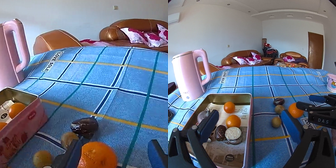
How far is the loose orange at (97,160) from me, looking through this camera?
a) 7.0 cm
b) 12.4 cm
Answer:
b) 12.4 cm
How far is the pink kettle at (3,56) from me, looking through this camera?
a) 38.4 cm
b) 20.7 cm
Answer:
a) 38.4 cm
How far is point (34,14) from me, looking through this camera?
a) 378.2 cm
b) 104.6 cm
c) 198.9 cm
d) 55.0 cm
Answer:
c) 198.9 cm
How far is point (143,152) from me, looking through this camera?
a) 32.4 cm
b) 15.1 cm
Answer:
b) 15.1 cm
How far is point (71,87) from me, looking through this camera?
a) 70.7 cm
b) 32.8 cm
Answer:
b) 32.8 cm
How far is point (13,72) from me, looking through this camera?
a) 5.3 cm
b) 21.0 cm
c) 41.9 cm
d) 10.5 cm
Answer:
c) 41.9 cm
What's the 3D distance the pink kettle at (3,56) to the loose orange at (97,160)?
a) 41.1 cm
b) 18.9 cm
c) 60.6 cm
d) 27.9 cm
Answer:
a) 41.1 cm
